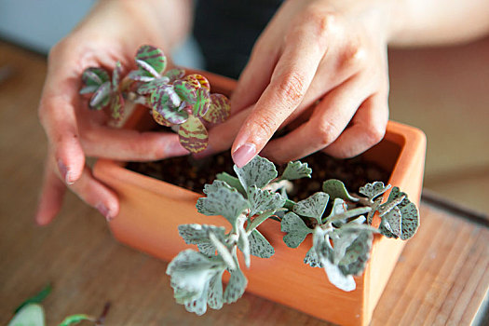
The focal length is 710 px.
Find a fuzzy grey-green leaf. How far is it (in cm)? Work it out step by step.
Location: (256, 172)
Opposite edges: (237, 177), (276, 169)
Apparent span = √((276 − 237)² + (177 − 169)²) = 40 px
True span ≈ 1.8 cm
Distance from the camera = focal length × true span / apparent span = 710 × 1.8 / 40 = 31.9 cm
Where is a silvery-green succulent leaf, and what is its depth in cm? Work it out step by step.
Location: (192, 275)
Opposite edges: (173, 292), (219, 257)
Apparent span = √((219 − 173)² + (292 − 257)²) = 58 px
True span ≈ 2.4 cm
Distance from the camera = focal length × true span / apparent span = 710 × 2.4 / 58 = 29.4 cm
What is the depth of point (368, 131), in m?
0.355
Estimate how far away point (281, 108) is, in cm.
32.9
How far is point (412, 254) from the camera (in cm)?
39.3
